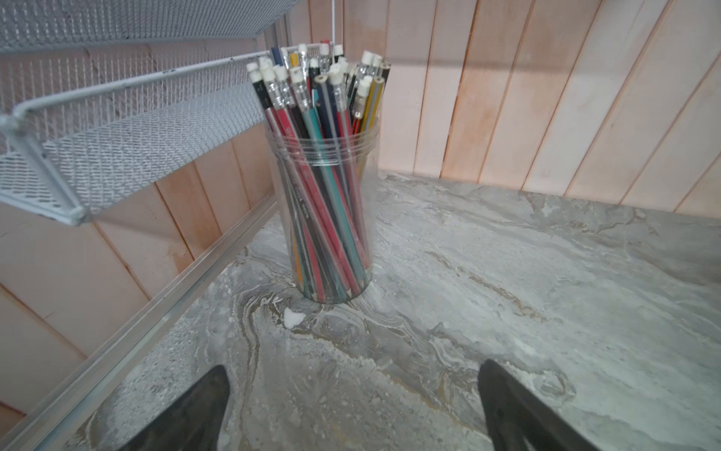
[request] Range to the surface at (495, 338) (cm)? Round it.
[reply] 21
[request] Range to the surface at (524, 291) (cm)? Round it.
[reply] 25
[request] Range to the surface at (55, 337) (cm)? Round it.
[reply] 21
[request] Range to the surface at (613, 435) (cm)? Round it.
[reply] 16
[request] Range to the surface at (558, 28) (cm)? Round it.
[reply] 32
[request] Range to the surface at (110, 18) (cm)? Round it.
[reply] 18
